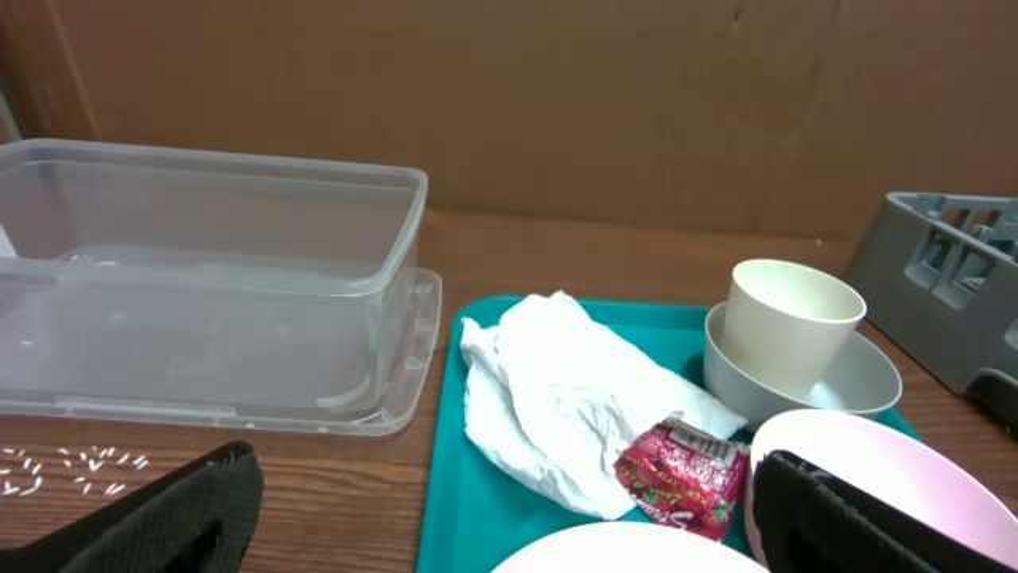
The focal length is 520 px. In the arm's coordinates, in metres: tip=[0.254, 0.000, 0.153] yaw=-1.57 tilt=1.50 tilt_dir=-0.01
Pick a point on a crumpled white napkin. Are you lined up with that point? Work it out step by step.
Crumpled white napkin: at (547, 405)
Spot straight below the gripper: below the picture
Gap right in the picture ≈ 0.036 m
Gap up in the picture ≈ 0.164 m
Picture right, in the arm's axes = (cos(yaw), sin(yaw)) = (cos(-1.57), sin(-1.57)) = (0.001, -1.000)
Picture up, in the arm's axes = (-sin(yaw), cos(yaw)) = (1.000, 0.001)
Move = gap right × picture right + gap up × picture up = 0.036 × (0.001, -1.000) + 0.164 × (1.000, 0.001) = (0.164, -0.036) m
Target = tip + move = (0.254, 0.000) + (0.164, -0.036) = (0.418, -0.036) m
Distance to move = √(0.164² + (-0.036)²) = 0.168 m
Lined up (within 0.02 m)? 0.168 ≥ 0.02, so no
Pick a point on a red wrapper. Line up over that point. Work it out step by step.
Red wrapper: at (684, 475)
Spot straight below the gripper: below the picture
Gap right in the picture ≈ 0.103 m
Gap up in the picture ≈ 0.114 m
Picture right, in the arm's axes = (cos(yaw), sin(yaw)) = (cos(-1.57), sin(-1.57)) = (0.001, -1.000)
Picture up, in the arm's axes = (-sin(yaw), cos(yaw)) = (1.000, 0.001)
Move = gap right × picture right + gap up × picture up = 0.103 × (0.001, -1.000) + 0.114 × (1.000, 0.001) = (0.114, -0.103) m
Target = tip + move = (0.254, 0.000) + (0.114, -0.103) = (0.368, -0.103) m
Distance to move = √(0.114² + (-0.103)²) = 0.154 m
Lined up before the move (within 0.02 m)? 0.154 ≥ 0.02, so no
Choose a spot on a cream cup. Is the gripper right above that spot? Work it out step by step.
Cream cup: at (791, 319)
Spot straight below the gripper: below the picture
Gap right in the picture ≈ 0.168 m
Gap up in the picture ≈ 0.179 m
Picture right, in the arm's axes = (cos(yaw), sin(yaw)) = (cos(-1.57), sin(-1.57)) = (0.001, -1.000)
Picture up, in the arm's axes = (-sin(yaw), cos(yaw)) = (1.000, 0.001)
Move = gap right × picture right + gap up × picture up = 0.168 × (0.001, -1.000) + 0.179 × (1.000, 0.001) = (0.179, -0.168) m
Target = tip + move = (0.254, 0.000) + (0.179, -0.168) = (0.433, -0.168) m
Distance to move = √(0.179² + (-0.168)²) = 0.245 m
Lined up (within 0.02 m)? 0.245 ≥ 0.02, so no
